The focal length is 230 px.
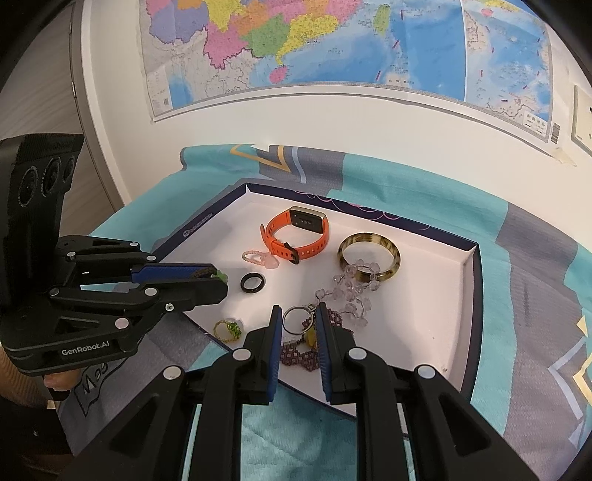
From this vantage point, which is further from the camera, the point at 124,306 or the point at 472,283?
the point at 472,283

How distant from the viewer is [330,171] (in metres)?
0.331

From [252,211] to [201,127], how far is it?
13.05 inches

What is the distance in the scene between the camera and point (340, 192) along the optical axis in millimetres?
331

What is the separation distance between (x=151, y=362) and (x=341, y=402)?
0.562ft

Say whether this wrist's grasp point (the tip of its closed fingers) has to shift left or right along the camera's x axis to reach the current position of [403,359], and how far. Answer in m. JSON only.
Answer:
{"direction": "right", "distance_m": 0.077}

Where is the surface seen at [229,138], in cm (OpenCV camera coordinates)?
(-14.5, -25.0, 42.1)

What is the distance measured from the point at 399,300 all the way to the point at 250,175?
0.353 metres

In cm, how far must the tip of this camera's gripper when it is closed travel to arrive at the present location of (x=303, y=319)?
4.9

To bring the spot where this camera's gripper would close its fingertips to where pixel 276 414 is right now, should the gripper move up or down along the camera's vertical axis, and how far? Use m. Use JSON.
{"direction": "down", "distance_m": 0.069}

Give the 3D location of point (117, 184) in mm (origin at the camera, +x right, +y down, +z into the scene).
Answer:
(-1082, -431, 994)

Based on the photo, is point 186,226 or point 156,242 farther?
point 156,242

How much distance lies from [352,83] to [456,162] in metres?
0.178

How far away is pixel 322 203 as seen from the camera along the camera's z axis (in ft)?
0.834

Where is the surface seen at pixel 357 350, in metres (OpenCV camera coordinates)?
(0.023, 0.036, 0.078)

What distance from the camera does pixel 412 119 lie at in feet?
0.759

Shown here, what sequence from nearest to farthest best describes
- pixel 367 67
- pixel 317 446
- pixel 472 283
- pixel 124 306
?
pixel 124 306 < pixel 317 446 < pixel 472 283 < pixel 367 67

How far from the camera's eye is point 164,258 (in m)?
0.218

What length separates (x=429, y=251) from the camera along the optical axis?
20.9cm

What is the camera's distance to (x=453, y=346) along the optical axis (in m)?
0.138

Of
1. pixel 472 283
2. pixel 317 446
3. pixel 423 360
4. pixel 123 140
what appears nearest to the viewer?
pixel 317 446

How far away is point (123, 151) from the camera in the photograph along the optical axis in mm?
786

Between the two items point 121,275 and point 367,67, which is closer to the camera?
point 121,275

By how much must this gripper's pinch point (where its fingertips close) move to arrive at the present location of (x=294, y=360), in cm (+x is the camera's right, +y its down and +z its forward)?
(-0.3, 3.8, 2.0)

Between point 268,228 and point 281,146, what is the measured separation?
0.205 metres

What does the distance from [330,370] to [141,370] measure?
0.576 ft

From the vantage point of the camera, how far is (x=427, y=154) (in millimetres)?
251
